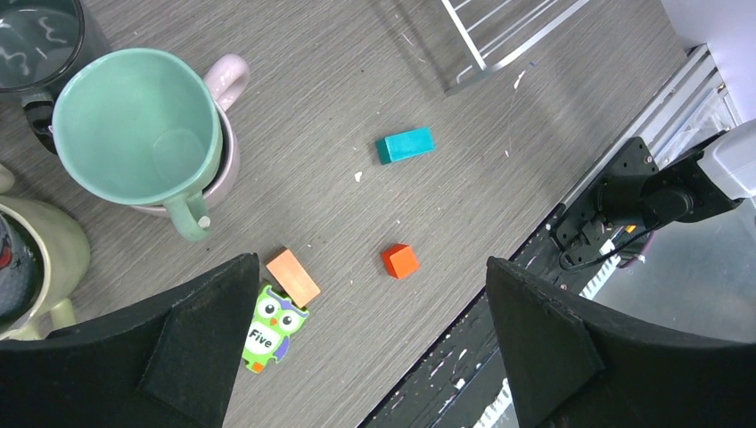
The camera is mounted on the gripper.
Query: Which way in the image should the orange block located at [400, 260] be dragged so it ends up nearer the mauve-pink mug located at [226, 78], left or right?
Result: left
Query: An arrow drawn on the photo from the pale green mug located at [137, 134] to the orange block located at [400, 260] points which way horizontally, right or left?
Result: right
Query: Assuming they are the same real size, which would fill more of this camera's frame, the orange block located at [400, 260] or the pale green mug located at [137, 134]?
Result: the pale green mug
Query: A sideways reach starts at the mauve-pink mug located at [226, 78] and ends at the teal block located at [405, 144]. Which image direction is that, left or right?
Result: right
